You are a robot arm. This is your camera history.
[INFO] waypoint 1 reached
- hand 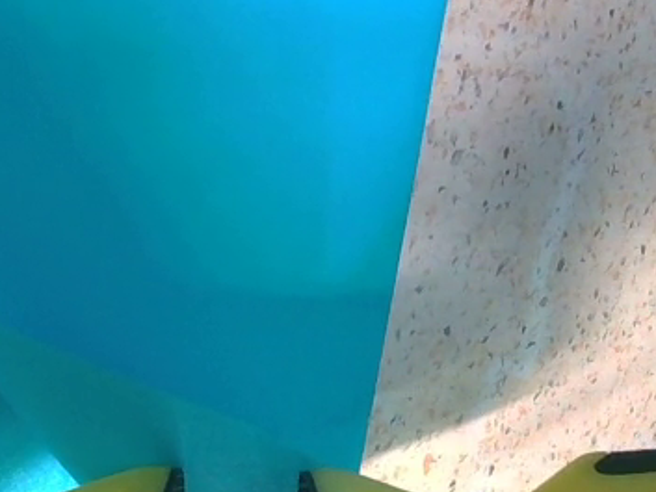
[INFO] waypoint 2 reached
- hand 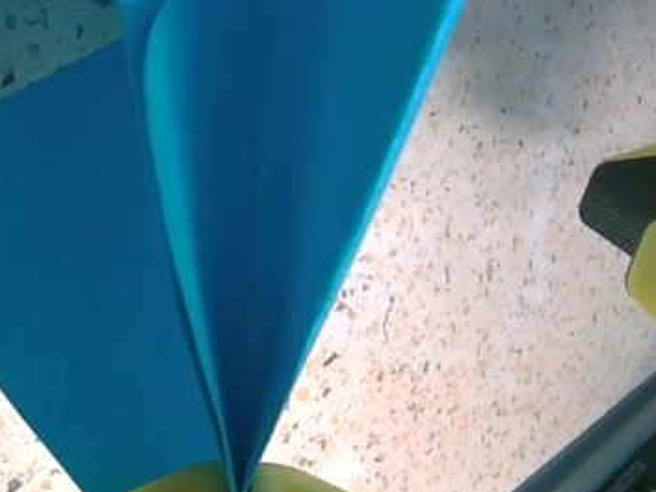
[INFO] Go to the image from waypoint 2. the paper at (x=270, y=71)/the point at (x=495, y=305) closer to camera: The paper at (x=270, y=71)
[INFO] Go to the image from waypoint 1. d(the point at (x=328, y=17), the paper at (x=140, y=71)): 3.4 centimeters
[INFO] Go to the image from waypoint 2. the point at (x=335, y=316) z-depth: 19.4 centimeters
